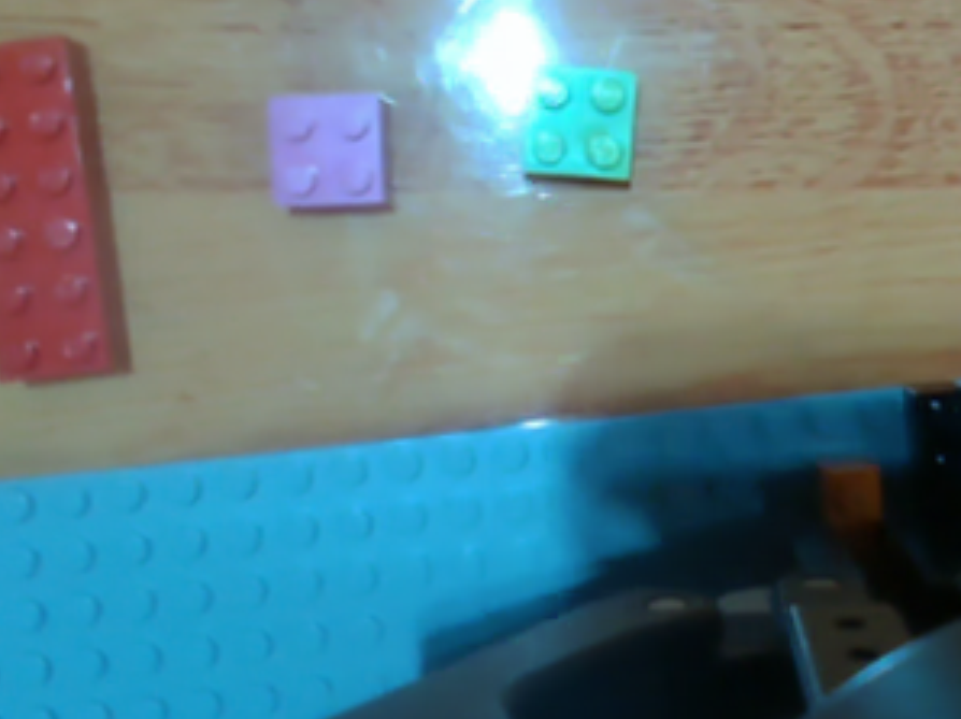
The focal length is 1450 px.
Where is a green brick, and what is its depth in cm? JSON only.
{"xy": [585, 104], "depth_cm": 21.5}
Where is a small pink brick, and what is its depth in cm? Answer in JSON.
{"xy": [327, 130], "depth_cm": 21.3}
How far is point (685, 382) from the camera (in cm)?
22.3
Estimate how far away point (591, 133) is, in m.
0.215
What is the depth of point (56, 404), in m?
0.219
